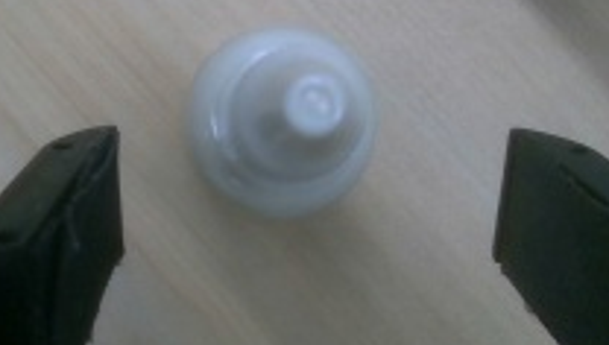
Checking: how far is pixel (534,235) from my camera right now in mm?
96 millimeters
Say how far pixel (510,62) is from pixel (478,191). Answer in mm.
32 millimeters
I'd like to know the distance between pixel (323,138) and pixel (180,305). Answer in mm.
51 millimeters
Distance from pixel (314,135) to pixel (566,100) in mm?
61 millimeters
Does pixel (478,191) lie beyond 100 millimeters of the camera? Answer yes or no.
Yes
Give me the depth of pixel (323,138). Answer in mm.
150 millimeters
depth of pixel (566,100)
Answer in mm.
157 millimeters
